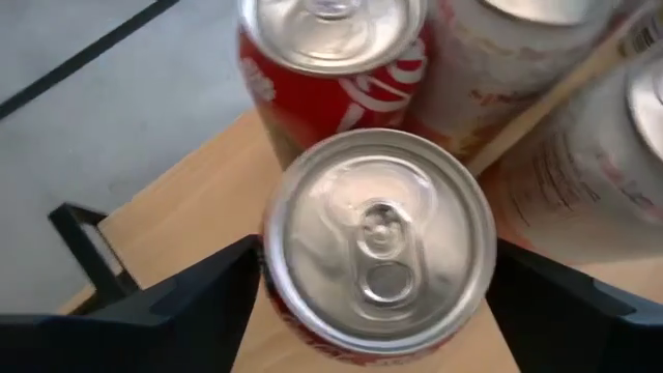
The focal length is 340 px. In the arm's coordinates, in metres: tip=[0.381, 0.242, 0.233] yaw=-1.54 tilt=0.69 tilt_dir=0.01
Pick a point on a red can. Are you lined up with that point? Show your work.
Red can: at (378, 244)
Going straight down, the gripper lands at: (365, 248)
Error right in the image ≈ 0.001 m
Error up in the image ≈ -0.004 m
Image right, in the arm's axes = (cos(yaw), sin(yaw)) = (cos(-1.54), sin(-1.54)) = (0.031, -1.000)
Image up, in the arm's axes = (-sin(yaw), cos(yaw)) = (1.000, 0.031)
Move = error right · image right + error up · image up = 0.001 · (0.031, -1.000) + (-0.004) · (1.000, 0.031) = (-0.004, -0.001) m
New position = tip + move = (0.381, 0.242) + (-0.004, -0.001) = (0.377, 0.241) m
Distance to move = √((-0.004)² + (-0.001)²) = 0.004 m
Lined up (within 0.02 m)? 0.004 < 0.02, so yes
